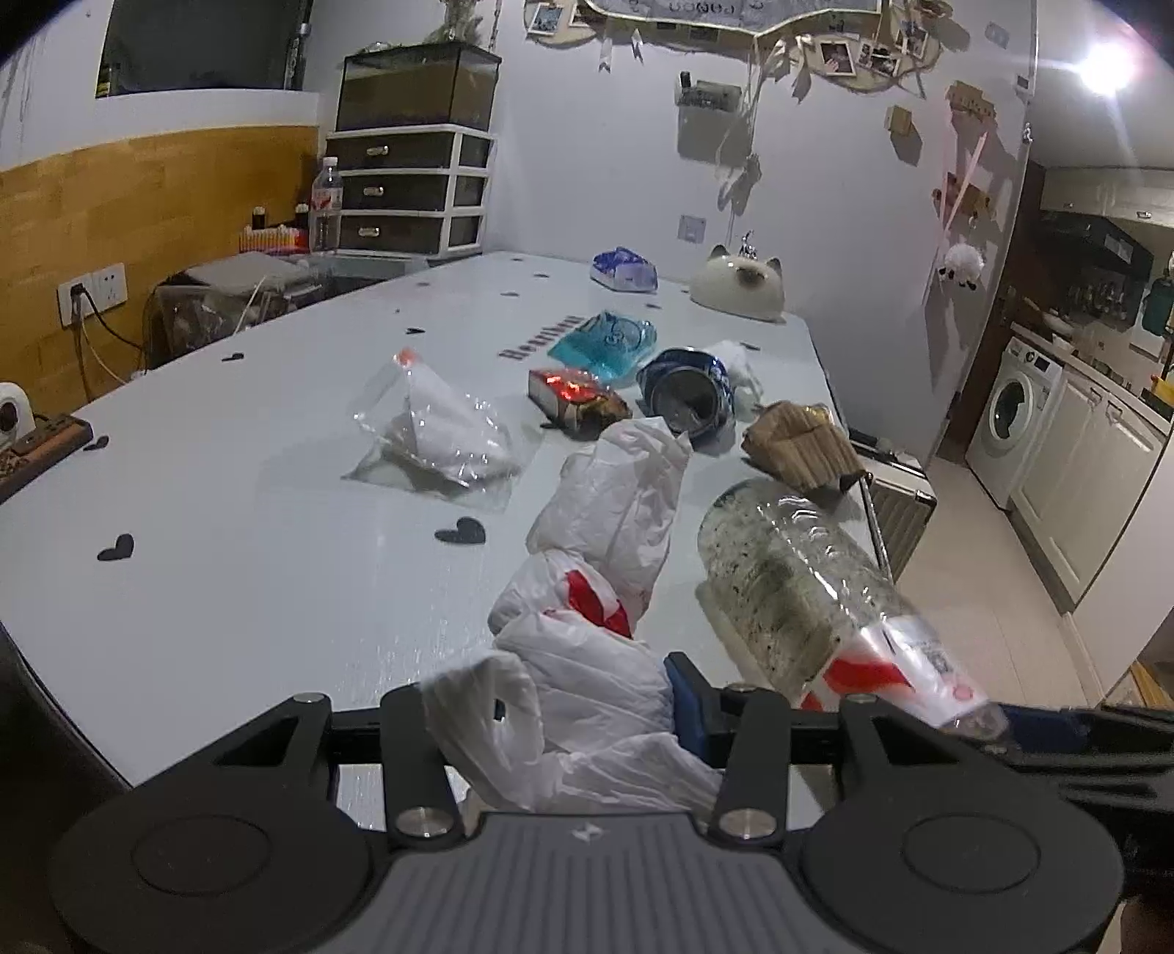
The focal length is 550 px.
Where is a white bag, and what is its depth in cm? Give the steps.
Pixel: (609, 511)
Endpoints: (561, 478), (670, 533)
Span in the image = √((670 − 561)² + (533 − 478)²) = 122 px
Actual span ≈ 3.6 cm
Distance = focal length × actual span / span in the image = 550 × 3.6 / 122 = 16.2 cm
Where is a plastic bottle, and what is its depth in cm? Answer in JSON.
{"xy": [328, 187], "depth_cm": 88.4}
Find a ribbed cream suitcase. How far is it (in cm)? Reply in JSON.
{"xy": [902, 494], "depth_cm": 94.6}
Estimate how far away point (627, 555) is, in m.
0.153
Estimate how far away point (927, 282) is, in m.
0.897
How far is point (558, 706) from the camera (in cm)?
11.5
